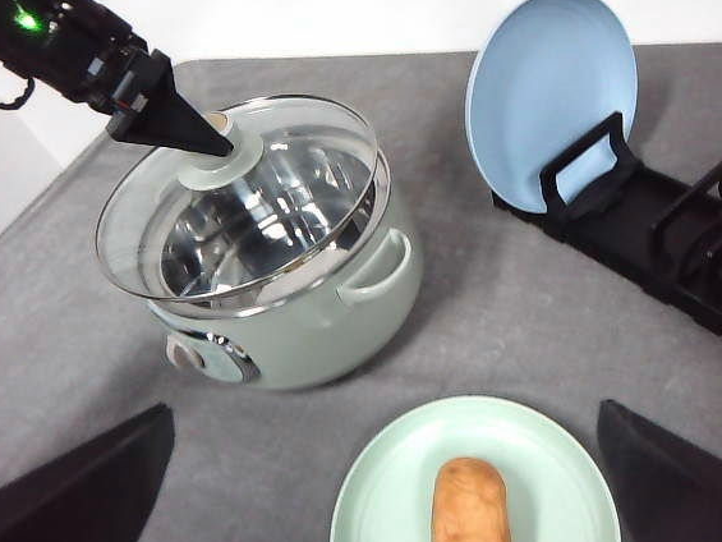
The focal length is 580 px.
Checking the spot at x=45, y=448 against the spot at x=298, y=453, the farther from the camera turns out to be the spot at x=45, y=448.
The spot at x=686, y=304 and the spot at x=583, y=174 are 6.6 inches apart.
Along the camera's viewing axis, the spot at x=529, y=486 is 16.4 inches out.
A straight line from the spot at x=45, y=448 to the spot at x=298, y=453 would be 11.0 inches long.
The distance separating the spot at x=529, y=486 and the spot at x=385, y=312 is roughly 6.8 inches.
